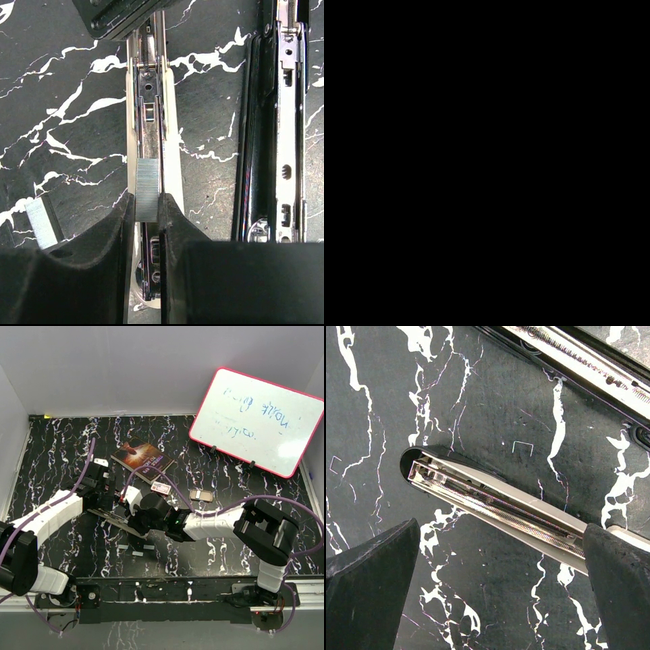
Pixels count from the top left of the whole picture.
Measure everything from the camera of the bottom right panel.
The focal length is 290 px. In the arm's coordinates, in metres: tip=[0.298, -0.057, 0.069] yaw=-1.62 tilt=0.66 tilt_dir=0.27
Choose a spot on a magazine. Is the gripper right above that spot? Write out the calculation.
Magazine: pixel (492, 505)
Spot straight below the gripper: (512, 506)
Offset right in the picture ≈ -0.012 m
Offset up in the picture ≈ 0.000 m
Picture right, in the arm's axes = (cos(yaw), sin(yaw)) = (cos(-1.62), sin(-1.62)) = (-0.049, -0.999)
Picture up, in the arm's axes = (-sin(yaw), cos(yaw)) = (0.999, -0.049)
Move = offset right × picture right + offset up × picture up = -0.012 × (-0.049, -0.999) + 0.000 × (0.999, -0.049) = (0.001, 0.012) m
New position = tip + move = (0.298, -0.057) + (0.001, 0.012) = (0.299, -0.045) m
Distance to move = √(0.001² + 0.012²) = 0.012 m
Lined up (within 0.02 m)? 0.012 < 0.02, so yes
